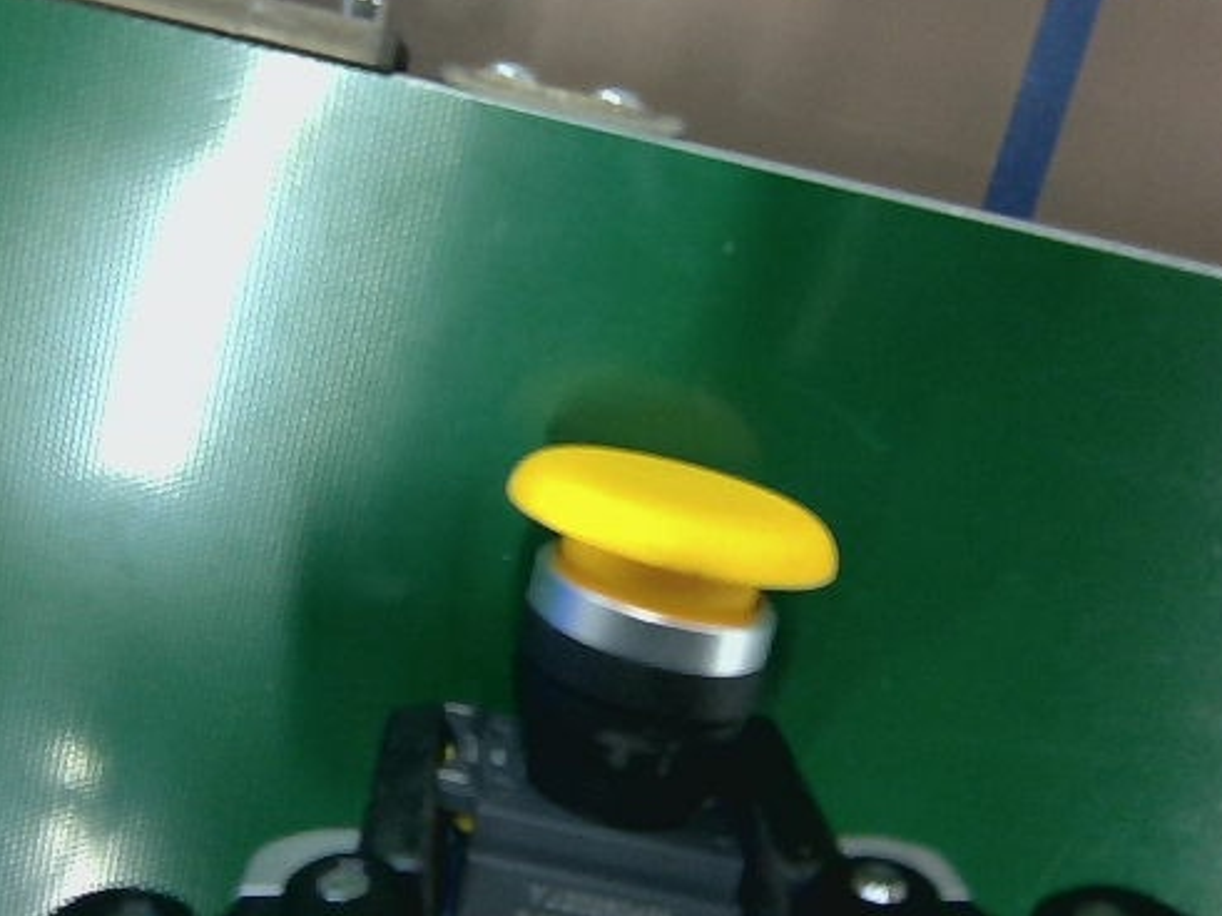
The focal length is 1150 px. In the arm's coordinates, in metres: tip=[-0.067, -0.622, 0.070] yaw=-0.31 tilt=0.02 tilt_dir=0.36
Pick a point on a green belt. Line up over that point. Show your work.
Green belt: pixel (182, 324)
Going straight down, the gripper lands at: (598, 779)
Error right in the picture ≈ -0.054 m
Error up in the picture ≈ 0.065 m
Picture right, in the arm's axes = (cos(yaw), sin(yaw)) = (cos(-0.31), sin(-0.31)) = (0.952, -0.305)
Picture up, in the arm's axes = (-sin(yaw), cos(yaw)) = (0.305, 0.952)
Move = error right × picture right + error up × picture up = -0.054 × (0.952, -0.305) + 0.065 × (0.305, 0.952) = (-0.032, 0.078) m
Goal = tip + move = (-0.067, -0.622) + (-0.032, 0.078) = (-0.099, -0.544) m
Length of the move = √((-0.032)² + 0.078²) = 0.084 m
Lined up before moving (within 0.02 m)? 0.084 ≥ 0.02, so no
